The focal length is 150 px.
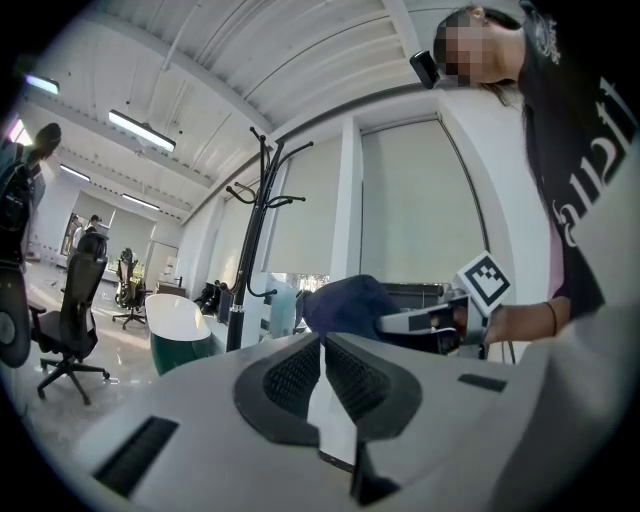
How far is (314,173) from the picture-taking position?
1.335 m

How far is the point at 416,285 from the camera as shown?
791 mm

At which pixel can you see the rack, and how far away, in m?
(255, 230), 0.512 m

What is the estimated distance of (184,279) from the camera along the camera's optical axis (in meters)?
2.440

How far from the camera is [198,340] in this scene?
3.209 feet

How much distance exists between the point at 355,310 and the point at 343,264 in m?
0.577

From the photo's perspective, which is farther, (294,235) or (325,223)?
(294,235)

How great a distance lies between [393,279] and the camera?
0.826 meters

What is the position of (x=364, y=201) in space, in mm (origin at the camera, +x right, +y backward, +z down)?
(309, -1048, -403)

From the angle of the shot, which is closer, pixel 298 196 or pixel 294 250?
pixel 294 250

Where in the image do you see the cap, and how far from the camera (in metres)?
[346,300], 0.208 metres

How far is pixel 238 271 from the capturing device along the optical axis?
0.474 meters

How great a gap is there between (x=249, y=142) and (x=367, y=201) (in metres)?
1.947

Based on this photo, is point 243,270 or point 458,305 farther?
point 243,270

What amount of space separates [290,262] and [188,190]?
3480mm

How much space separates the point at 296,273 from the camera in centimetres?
112.6

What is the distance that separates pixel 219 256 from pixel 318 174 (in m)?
1.930

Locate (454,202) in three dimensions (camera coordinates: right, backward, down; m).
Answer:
(0.804, -0.717, -0.329)

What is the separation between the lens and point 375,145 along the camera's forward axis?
44.14 inches
